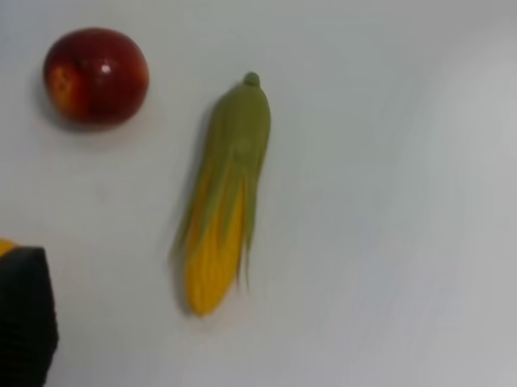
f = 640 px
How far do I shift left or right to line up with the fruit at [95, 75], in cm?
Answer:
left by 15.4 cm
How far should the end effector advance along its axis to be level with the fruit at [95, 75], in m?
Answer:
around 0.357 m
